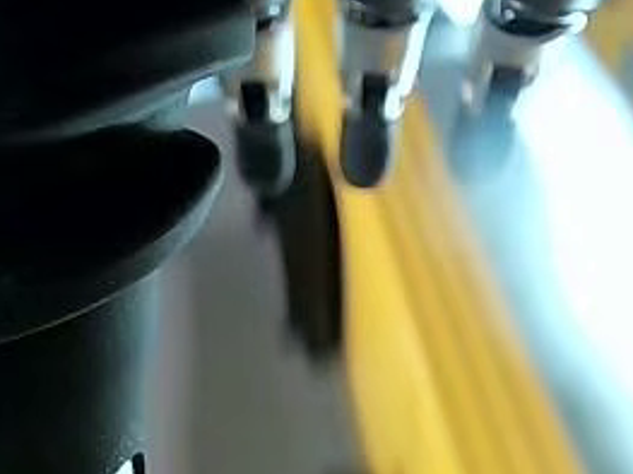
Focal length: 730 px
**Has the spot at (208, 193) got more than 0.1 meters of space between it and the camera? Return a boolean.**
false

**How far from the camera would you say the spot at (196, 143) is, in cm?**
7

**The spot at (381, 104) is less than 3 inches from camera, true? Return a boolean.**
false

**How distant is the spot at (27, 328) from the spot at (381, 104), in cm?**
13

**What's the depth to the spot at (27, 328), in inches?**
2

